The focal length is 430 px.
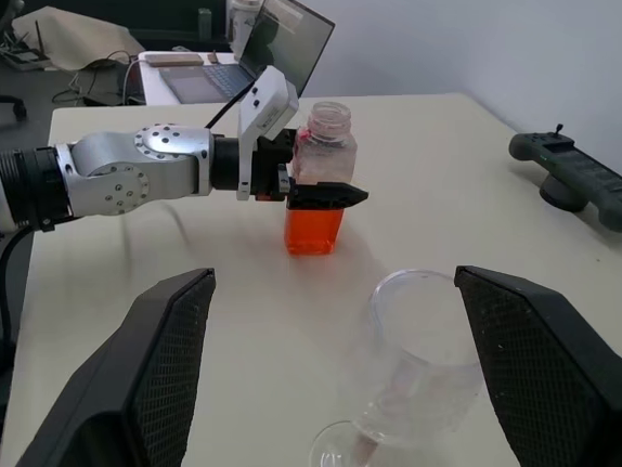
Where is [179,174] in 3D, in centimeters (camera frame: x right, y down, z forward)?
(-11.2, -5.0, 35.9)

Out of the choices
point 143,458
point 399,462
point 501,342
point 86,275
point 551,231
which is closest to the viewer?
point 143,458

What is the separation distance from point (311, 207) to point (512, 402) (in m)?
0.33

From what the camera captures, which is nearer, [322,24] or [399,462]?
[399,462]

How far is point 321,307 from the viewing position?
40.8 centimetres

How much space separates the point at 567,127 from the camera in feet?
2.31

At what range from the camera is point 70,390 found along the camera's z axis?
2.32 inches

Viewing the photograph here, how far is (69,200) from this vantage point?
0.33m

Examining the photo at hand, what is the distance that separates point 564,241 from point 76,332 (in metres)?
0.56

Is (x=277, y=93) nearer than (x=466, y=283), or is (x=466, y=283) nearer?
(x=466, y=283)

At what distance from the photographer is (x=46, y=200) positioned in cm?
32.6

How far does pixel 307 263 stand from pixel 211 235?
0.11 metres

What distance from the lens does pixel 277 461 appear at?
0.29 m

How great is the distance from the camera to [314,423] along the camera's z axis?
1.037ft

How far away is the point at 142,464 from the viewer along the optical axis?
0.06 m

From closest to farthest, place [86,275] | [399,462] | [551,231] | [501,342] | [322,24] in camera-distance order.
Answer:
[501,342] → [399,462] → [86,275] → [551,231] → [322,24]

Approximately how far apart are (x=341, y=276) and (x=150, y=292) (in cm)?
36.8

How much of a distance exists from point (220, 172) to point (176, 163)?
0.126 ft

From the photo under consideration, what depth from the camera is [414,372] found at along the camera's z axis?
0.18m

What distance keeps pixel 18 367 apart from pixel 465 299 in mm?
349

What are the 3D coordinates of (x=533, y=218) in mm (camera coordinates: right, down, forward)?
(299, -20, 581)

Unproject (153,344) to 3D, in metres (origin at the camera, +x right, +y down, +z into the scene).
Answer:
(-0.025, 0.017, 0.066)

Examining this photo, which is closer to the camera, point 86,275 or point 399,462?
point 399,462
